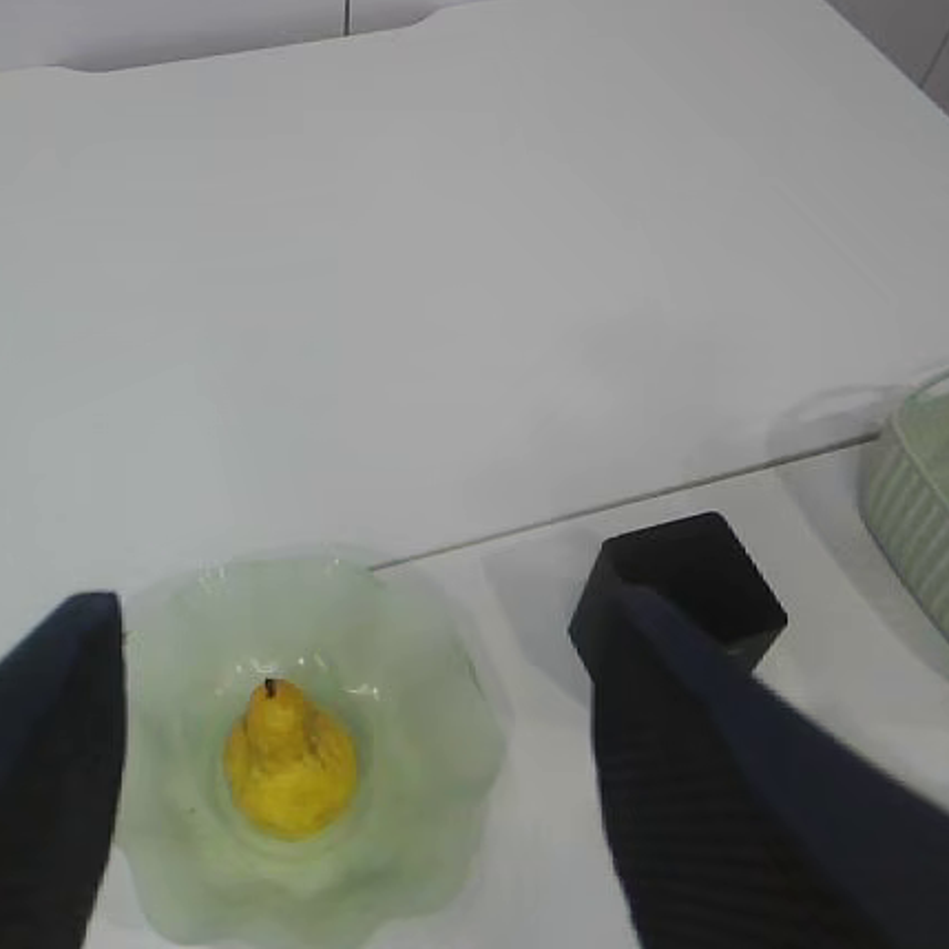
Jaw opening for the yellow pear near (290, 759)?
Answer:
About 6.9 cm, judging by the image.
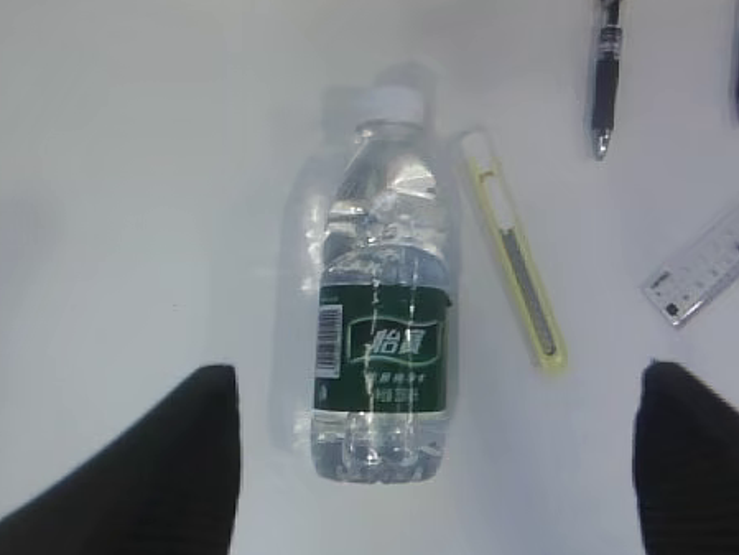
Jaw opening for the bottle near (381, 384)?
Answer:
About 5.8 cm, judging by the image.
